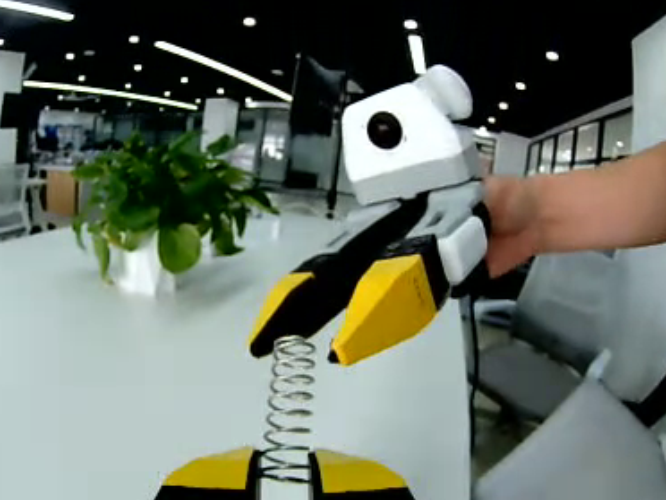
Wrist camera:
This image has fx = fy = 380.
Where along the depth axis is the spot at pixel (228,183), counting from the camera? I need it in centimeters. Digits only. 63.5
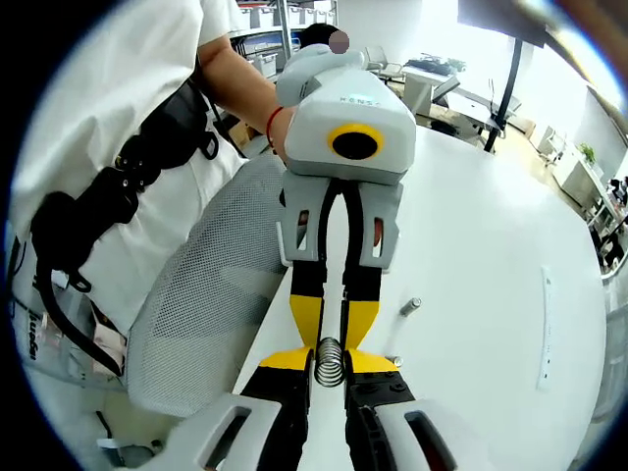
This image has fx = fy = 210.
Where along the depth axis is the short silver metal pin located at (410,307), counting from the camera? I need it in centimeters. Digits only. 25.8
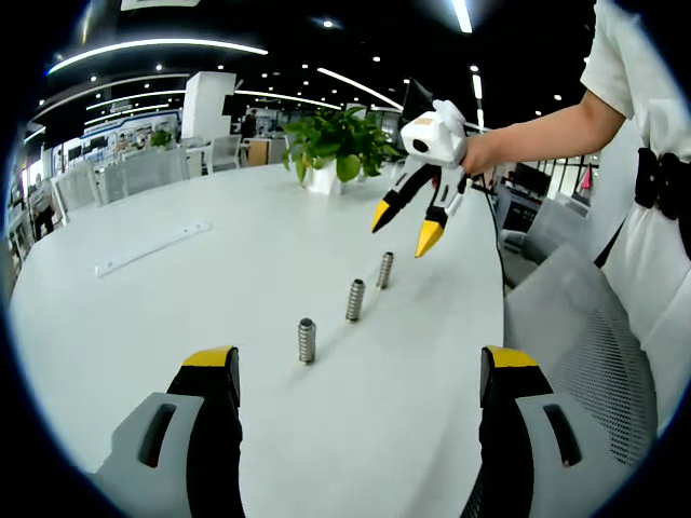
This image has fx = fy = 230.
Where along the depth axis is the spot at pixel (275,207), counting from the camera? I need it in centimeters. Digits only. 57.2
